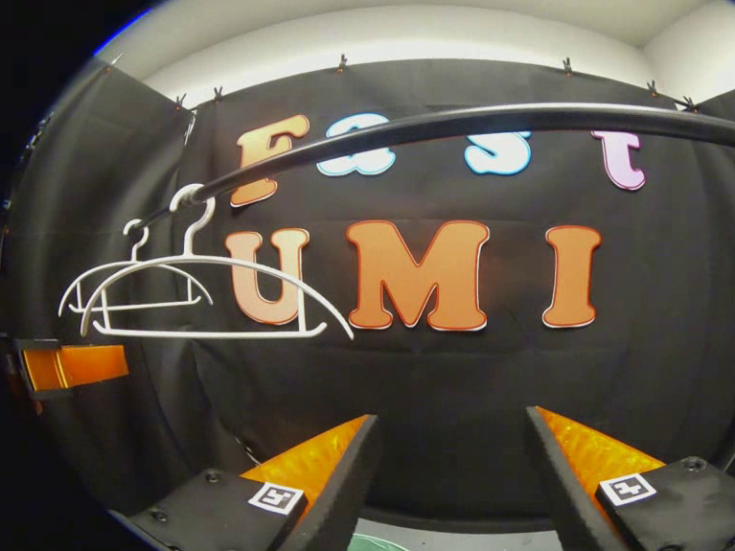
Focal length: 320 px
Q1. what is distance between the rail @ 498,120 and the point at 193,324
A rough figure will do.
A1. Measured in 3D, the distance from the rail @ 498,120 to the point at 193,324 is 1142 mm.

Q2. For this photo, is the point at 222,273 or the rail @ 498,120 closer to the camera?
A2. Of the point at 222,273 and the rail @ 498,120, the one in front from the camera's view is the rail @ 498,120.

Q3. distance the point at 538,260 and the point at 276,240
A rough figure will do.
A3. The estimated distance from the point at 276,240 to the point at 538,260 is 757 mm.

Q4. Find out if the point at 538,260 is farther than 300 mm from the camera
True or false?
A4. true

Q5. What distance is the point at 626,378 from the camera at? A rough figure will do.
A5. In camera coordinates, the point at 626,378 has a depth of 639 mm.

Q6. From the camera, how far is the point at 193,324? A rough figure will do.
A6. The point at 193,324 sits 979 mm from the camera.

Q7. Depth of the point at 534,74 from the viewer? A rough figure will do.
A7. From the viewpoint of this photo, the point at 534,74 is 751 mm away.

Q8. I want to know how far the point at 377,384 is from the camera. A rough figure will do.
A8. The camera is separated from the point at 377,384 by 851 mm.

